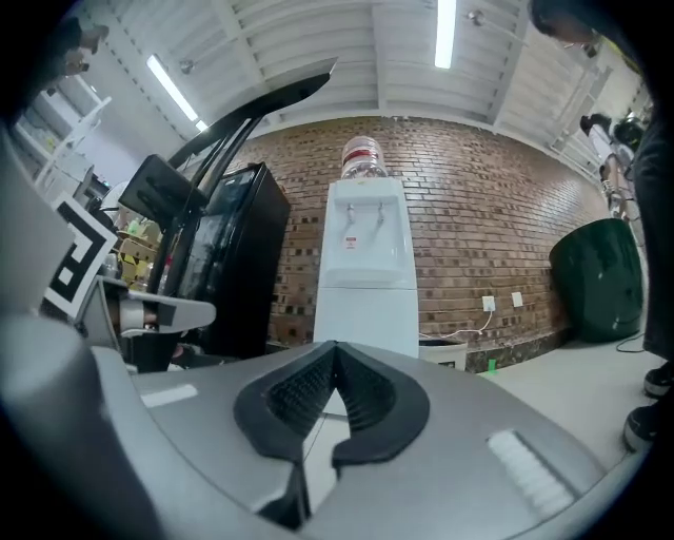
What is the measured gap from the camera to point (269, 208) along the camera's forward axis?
0.809 meters

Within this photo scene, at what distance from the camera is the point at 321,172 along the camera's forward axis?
118.4cm

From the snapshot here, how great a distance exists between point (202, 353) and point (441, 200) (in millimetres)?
1506

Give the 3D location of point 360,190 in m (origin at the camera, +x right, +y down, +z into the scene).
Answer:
(0.086, -0.284, 0.562)

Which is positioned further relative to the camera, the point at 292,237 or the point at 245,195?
the point at 292,237

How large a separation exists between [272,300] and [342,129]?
179.4 cm

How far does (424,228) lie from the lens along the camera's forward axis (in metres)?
0.900

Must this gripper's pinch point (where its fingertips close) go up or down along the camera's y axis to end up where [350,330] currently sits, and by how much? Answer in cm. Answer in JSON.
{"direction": "down", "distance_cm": 12.3}

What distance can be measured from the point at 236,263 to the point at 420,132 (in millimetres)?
1970

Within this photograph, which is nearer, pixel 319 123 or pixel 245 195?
pixel 245 195

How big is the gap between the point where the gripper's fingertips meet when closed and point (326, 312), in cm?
34.7

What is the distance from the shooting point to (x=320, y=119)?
155.4 cm

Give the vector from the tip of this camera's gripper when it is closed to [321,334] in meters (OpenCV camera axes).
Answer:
(-0.038, 0.140, 0.321)

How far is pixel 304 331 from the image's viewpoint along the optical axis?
80.6 centimetres

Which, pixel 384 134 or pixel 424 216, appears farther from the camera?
pixel 384 134

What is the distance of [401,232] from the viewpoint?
19.36 inches

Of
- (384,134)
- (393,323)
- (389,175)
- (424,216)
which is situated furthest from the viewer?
(384,134)

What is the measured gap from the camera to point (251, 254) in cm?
68.3

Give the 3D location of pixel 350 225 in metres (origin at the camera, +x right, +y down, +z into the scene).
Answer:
(0.045, -0.147, 0.560)

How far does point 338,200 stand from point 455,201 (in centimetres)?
92.5

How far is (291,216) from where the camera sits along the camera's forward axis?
1.070m

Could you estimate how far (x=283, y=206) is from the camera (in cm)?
97.4

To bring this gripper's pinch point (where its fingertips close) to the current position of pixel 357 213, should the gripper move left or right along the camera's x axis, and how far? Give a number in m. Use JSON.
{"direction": "right", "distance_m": 0.080}

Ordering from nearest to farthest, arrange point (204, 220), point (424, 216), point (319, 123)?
point (204, 220)
point (424, 216)
point (319, 123)

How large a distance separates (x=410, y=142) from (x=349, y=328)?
1.657m

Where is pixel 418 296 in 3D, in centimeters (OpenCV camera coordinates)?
(42.6, 16.2, 77.9)

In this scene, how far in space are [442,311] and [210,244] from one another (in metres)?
1.161
